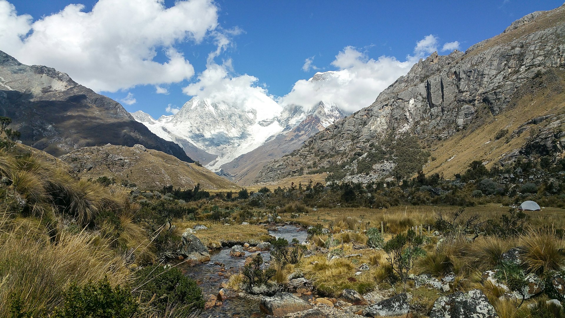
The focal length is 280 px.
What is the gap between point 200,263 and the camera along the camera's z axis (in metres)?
12.1

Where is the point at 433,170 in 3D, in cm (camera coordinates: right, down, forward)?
(3785, 291, 6925)

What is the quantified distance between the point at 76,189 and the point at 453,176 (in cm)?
5791

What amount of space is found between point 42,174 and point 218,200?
40.4m

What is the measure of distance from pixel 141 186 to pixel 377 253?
7133cm

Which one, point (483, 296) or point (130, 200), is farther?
point (130, 200)

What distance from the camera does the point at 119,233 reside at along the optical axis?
820 cm

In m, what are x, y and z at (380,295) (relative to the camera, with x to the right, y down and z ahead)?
(2.50, 3.47, 7.06)

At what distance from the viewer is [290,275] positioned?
31.0ft

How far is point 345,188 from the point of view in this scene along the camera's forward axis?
43.8m

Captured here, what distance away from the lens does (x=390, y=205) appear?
31562mm

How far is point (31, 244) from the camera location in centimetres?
410

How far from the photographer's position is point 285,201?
4447 centimetres

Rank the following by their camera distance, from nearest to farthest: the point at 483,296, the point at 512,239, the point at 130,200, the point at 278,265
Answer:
the point at 483,296, the point at 512,239, the point at 278,265, the point at 130,200

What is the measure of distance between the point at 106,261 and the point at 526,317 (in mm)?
6958

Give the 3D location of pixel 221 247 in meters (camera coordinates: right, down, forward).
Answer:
(-3.51, 5.09, 15.91)

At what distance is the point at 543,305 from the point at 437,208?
2215 centimetres

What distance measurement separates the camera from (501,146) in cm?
5609

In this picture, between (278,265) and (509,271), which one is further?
(278,265)

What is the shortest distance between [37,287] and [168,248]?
9.81 m

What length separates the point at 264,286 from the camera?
8289 mm

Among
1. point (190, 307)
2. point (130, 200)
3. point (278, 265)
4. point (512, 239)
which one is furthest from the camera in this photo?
point (130, 200)

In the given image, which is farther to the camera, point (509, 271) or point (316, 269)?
point (316, 269)
